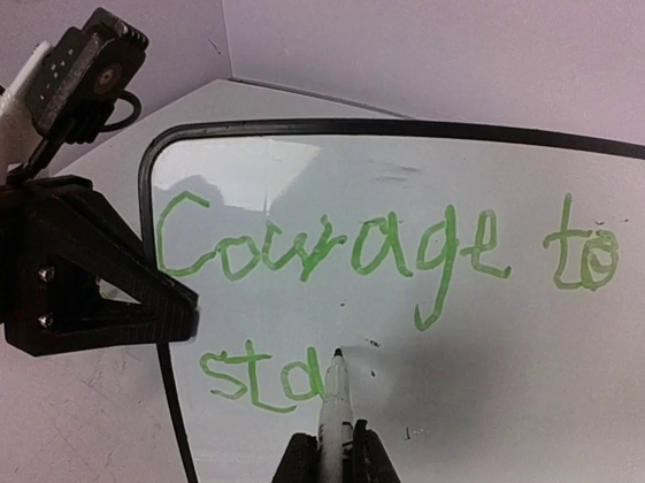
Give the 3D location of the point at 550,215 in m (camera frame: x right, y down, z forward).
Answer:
(0.083, -0.010, 0.129)

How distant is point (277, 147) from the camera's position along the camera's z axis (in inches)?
5.30

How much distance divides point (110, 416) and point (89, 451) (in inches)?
1.28

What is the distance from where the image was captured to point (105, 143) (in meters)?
0.560

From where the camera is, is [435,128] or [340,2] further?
[340,2]

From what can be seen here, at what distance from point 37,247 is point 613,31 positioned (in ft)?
1.851

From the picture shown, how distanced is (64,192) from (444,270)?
0.156 meters

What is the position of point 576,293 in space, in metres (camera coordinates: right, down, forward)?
(0.100, 0.020, 0.133)

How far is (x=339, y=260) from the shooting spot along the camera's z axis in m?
0.140

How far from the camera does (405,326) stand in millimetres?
142

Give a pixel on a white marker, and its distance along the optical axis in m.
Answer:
(338, 415), 0.097 m

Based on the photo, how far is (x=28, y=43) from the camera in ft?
1.357

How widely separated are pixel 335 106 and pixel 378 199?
0.492 metres

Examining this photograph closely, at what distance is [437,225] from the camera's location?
5.27 inches

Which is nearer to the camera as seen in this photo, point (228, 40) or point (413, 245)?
point (413, 245)

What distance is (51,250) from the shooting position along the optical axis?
123 millimetres

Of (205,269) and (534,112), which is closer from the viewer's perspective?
(205,269)

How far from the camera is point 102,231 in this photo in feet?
0.486
